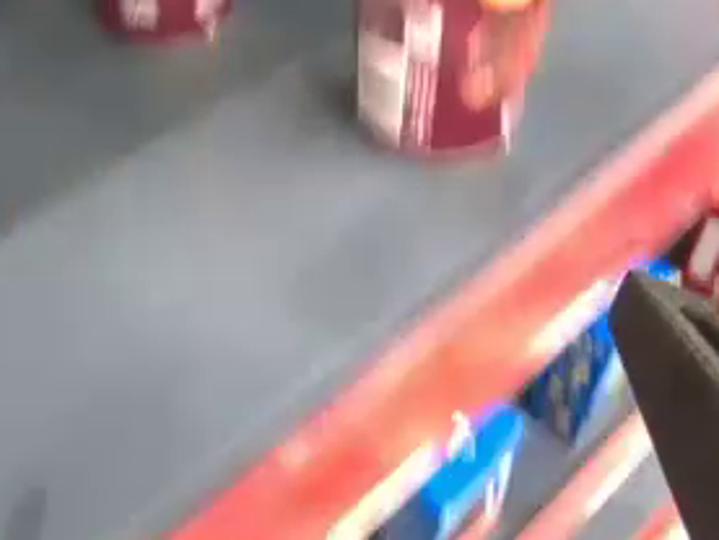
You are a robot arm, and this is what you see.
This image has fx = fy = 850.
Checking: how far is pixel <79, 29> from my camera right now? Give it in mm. The depth is 418 millimetres.
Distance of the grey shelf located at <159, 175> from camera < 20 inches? Yep
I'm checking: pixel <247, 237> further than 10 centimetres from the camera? Yep
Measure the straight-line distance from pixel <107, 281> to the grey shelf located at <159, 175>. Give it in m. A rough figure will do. Around 0.06 metres, point to point.
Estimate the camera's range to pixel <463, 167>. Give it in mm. 361 millimetres, roughly.
